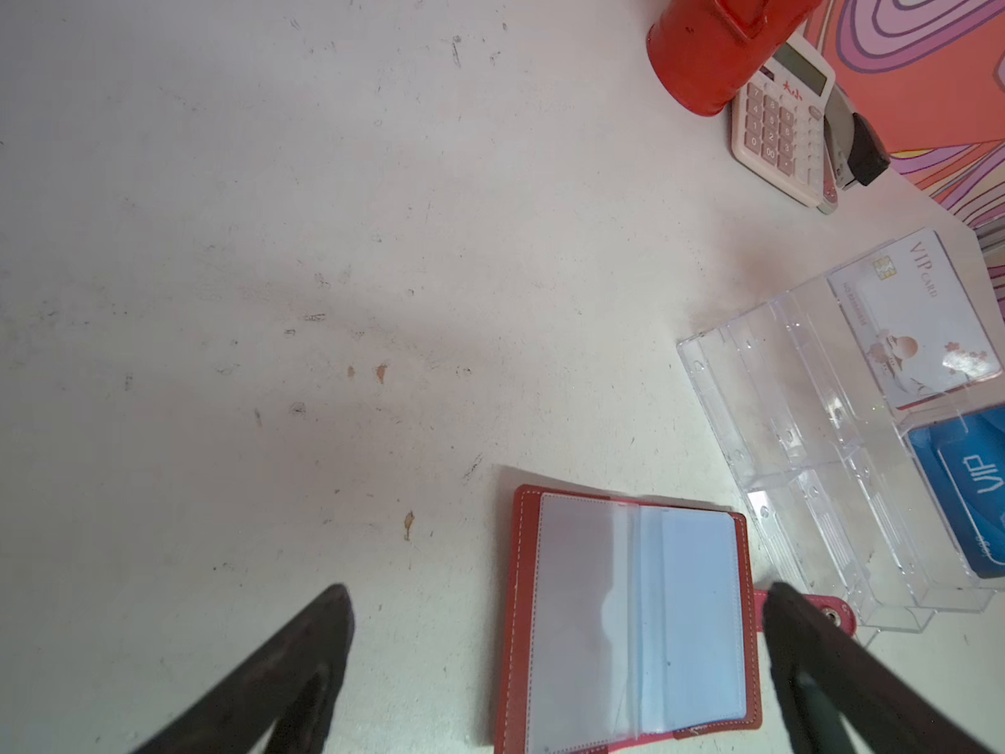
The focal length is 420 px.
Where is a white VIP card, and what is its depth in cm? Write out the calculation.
Pixel: (910, 319)
Endpoints: (878, 250), (949, 393)
Span in pixels = sqrt((949 - 878)**2 + (393 - 250)**2) = 160 px
True span ~ 9.1 cm
Distance = focal length * true span / span in pixels = 420 * 9.1 / 160 = 23.9 cm
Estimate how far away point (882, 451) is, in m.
0.264
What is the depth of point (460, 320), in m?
0.216
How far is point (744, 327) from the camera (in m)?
0.270
